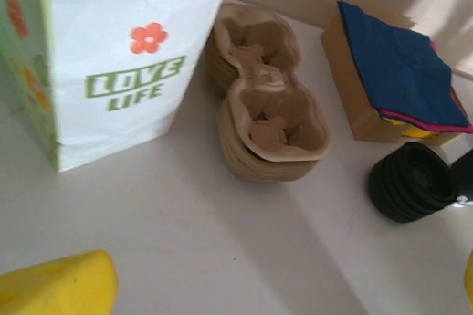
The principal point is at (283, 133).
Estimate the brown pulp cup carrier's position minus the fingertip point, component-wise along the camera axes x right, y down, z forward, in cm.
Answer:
(-2.2, -5.9, 30.9)
